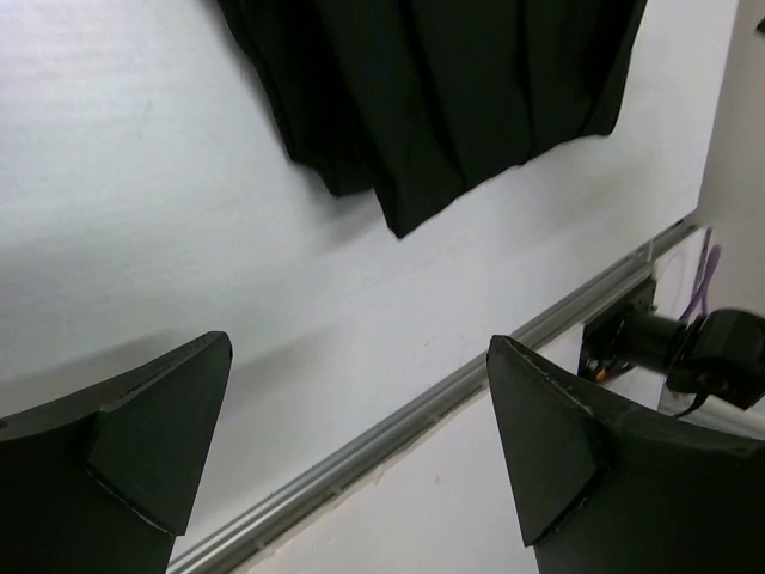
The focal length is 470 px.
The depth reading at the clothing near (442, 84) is 23.0 centimetres.
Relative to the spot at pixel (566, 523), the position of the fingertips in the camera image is higher.
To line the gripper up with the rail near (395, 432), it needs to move 1.9 centimetres right.
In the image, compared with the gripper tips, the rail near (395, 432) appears lower.
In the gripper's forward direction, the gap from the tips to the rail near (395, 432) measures 4.2 centimetres.
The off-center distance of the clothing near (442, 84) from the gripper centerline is 3.8 centimetres right.
